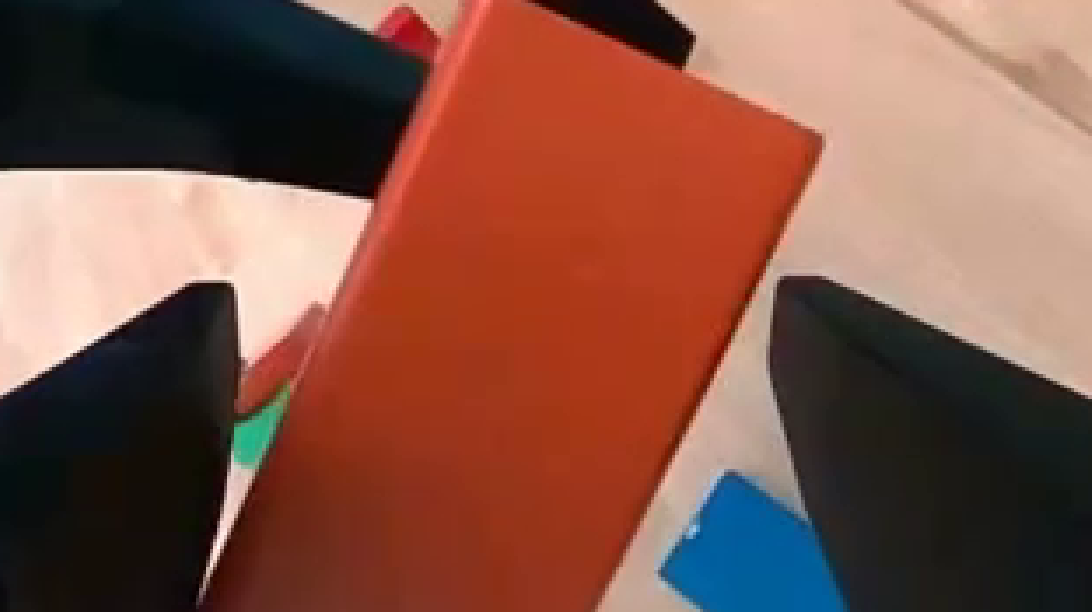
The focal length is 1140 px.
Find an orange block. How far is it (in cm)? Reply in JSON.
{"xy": [593, 187], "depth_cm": 8.3}
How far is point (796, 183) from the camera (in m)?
0.08
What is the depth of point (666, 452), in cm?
8.6
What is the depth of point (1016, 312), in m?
0.27
